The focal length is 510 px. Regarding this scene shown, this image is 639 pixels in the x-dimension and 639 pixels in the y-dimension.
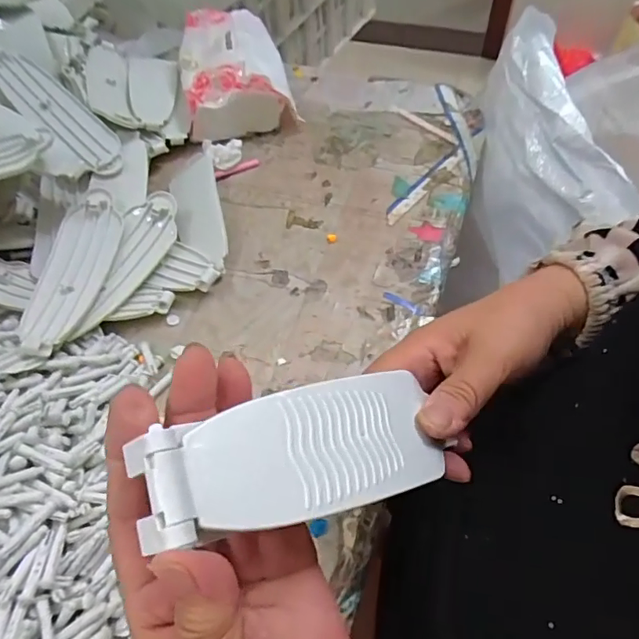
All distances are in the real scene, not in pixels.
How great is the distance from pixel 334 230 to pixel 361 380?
0.907 feet

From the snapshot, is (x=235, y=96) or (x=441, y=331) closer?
(x=441, y=331)

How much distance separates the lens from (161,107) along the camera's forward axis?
586 millimetres

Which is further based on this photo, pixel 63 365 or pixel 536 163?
pixel 536 163

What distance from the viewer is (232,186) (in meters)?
0.513

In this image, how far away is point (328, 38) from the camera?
3.631 feet

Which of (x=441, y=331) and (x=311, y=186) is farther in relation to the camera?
(x=311, y=186)

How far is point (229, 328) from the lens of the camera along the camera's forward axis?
42.3 cm

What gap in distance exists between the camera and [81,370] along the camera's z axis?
0.388 m

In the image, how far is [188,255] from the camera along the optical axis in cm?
45.2

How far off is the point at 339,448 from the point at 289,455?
0.023 meters

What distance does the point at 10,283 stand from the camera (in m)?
0.438

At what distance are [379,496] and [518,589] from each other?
111 mm

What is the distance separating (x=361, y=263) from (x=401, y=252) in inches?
1.48

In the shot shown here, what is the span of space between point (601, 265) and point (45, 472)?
36.9 cm

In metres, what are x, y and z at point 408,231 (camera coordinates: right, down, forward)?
(0.082, -0.081, 0.466)

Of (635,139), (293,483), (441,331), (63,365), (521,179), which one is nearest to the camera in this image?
(293,483)

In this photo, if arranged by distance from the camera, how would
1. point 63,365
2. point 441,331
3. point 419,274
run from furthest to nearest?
point 419,274, point 63,365, point 441,331

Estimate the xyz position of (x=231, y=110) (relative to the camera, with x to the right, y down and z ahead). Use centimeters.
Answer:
(-9.0, -21.5, 52.7)

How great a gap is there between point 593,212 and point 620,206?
0.80 inches

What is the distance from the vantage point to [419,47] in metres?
2.086

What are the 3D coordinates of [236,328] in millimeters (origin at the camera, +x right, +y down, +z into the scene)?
(-69, 7, 422)

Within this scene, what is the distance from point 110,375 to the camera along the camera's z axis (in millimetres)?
388
